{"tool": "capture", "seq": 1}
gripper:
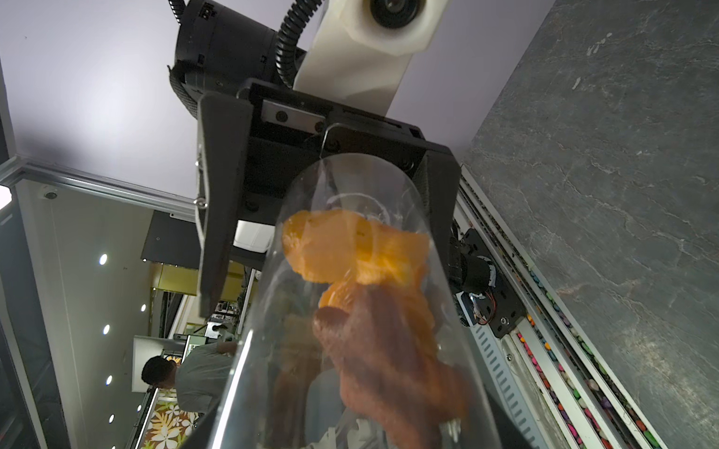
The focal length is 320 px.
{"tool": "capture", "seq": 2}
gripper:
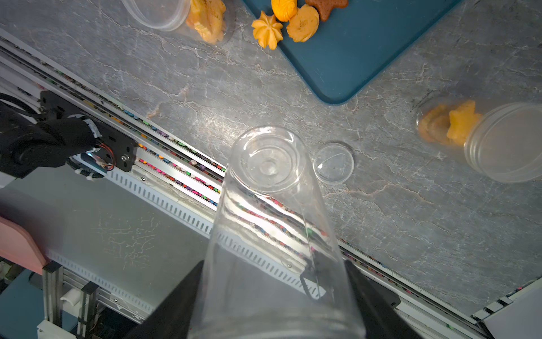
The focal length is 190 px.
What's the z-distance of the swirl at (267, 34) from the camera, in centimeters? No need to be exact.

25

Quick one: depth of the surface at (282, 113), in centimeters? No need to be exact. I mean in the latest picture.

30

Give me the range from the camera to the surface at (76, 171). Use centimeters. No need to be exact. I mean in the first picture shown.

66

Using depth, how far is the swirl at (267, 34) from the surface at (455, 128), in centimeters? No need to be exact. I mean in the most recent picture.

24

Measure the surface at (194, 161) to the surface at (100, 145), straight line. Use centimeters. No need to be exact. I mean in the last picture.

18

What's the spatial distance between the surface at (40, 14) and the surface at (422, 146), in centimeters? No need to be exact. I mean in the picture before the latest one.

73

